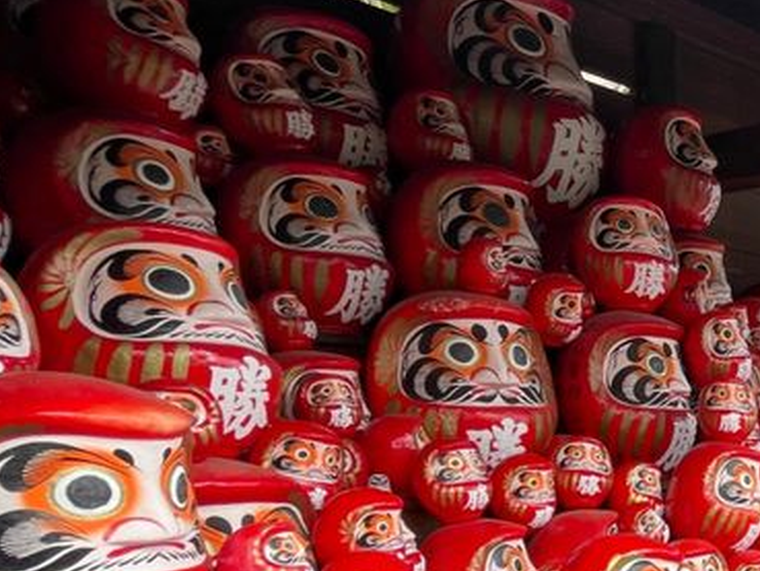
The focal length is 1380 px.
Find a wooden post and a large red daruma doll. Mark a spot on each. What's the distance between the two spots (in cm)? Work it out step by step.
Wooden post: pixel (655, 64), depth ≈ 343.8 cm
Large red daruma doll: pixel (83, 530), depth ≈ 190.8 cm
Gap in the image plane ≈ 138.1 cm
Depth gap = 343.8 - 190.8 = 153.0 cm
Distance = √(gap in the image plane² + depth gap²) = √(138.1² + 153.0²) = 206.1 cm
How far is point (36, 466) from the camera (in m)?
1.89
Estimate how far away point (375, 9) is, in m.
2.91
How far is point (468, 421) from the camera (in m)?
2.65
